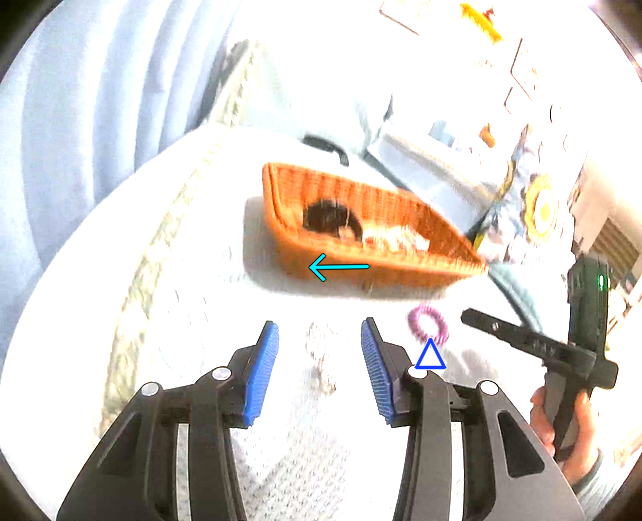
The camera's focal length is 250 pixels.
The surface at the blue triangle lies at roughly 0.217 meters from the camera.
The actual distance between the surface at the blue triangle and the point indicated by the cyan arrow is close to 0.145 meters.
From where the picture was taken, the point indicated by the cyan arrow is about 0.219 meters away.
